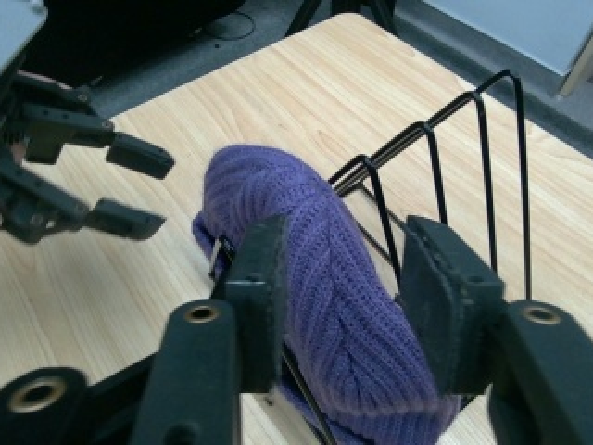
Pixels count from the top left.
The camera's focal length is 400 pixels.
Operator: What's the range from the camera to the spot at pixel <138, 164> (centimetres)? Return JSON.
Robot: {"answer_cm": 27.8}
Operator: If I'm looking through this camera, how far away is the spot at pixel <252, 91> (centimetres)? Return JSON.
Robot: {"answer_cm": 45.9}
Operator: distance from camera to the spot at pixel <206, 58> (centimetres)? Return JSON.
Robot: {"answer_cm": 149.1}
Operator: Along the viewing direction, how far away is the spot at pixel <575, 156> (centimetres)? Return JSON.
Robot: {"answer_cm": 38.0}
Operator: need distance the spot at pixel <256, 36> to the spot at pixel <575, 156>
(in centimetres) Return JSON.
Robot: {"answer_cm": 142.0}
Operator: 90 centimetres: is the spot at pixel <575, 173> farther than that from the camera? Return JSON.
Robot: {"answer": false}
